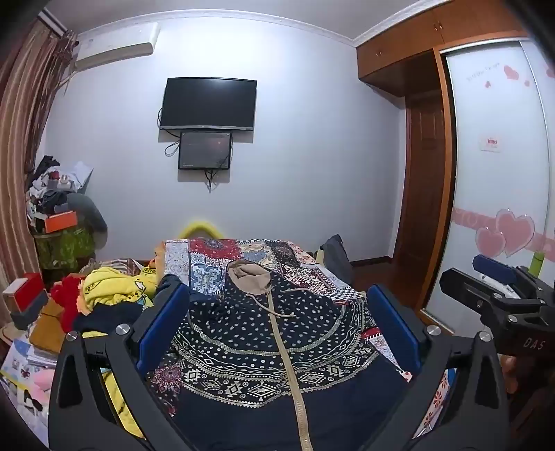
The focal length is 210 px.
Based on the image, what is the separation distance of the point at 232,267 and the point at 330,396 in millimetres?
646

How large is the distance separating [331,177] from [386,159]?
780mm

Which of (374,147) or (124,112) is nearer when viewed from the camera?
(124,112)

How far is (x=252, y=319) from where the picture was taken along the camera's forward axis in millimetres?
532

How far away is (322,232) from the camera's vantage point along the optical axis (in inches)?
77.76

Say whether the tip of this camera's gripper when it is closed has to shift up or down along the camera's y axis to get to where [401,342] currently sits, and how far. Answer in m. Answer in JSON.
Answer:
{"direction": "down", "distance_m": 0.018}

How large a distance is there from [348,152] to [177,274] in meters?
1.795

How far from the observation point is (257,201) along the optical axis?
1.717 metres

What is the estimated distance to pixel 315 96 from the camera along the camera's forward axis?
65.15 inches

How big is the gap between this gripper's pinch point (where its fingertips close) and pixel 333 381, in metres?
0.309

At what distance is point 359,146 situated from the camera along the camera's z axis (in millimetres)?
1907

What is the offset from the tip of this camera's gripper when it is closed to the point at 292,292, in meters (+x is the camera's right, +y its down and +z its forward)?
(0.046, 0.182, 0.520)

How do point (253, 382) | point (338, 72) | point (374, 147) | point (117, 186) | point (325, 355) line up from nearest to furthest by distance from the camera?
point (253, 382)
point (325, 355)
point (117, 186)
point (338, 72)
point (374, 147)

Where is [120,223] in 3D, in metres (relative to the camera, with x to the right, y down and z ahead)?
(-1.283, -0.005, 1.386)

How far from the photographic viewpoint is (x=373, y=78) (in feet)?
5.445

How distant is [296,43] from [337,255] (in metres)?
2.032

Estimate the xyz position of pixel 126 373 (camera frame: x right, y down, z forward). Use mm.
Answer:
(-50, 50, 44)

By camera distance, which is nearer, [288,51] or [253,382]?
[253,382]

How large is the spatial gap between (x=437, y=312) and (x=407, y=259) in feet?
3.413

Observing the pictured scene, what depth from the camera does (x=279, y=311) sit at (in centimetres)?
56.8

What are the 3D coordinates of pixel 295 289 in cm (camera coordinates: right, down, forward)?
(5.5, 20.5, 64.6)

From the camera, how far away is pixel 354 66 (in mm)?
1690

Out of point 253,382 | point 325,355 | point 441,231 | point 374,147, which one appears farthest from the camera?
point 374,147

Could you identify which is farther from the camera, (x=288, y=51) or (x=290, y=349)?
(x=288, y=51)

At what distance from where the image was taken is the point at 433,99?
1.482 m

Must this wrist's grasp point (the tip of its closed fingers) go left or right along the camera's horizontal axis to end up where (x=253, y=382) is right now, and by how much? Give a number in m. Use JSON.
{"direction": "left", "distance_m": 0.043}

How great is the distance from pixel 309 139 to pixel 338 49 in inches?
45.72
